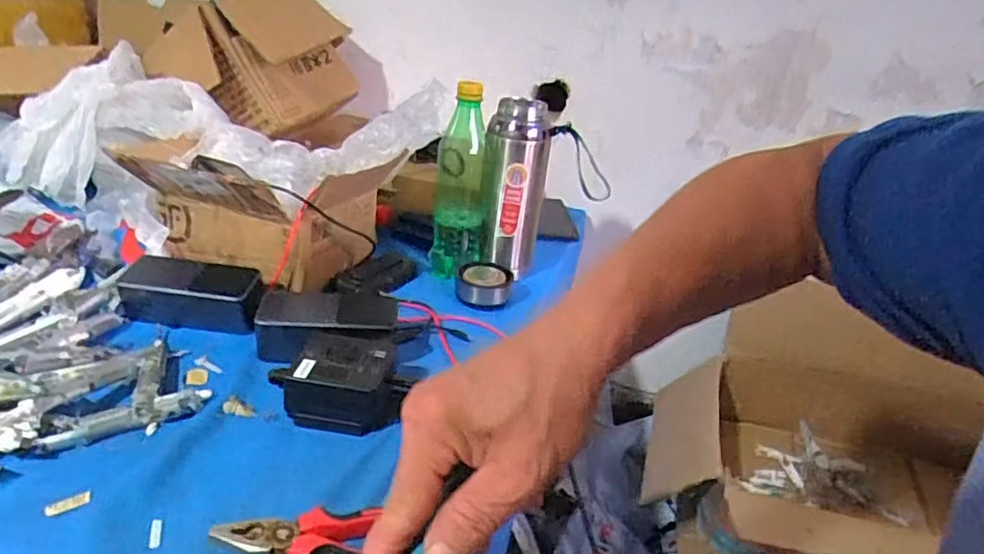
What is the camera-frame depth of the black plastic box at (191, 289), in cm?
63.5
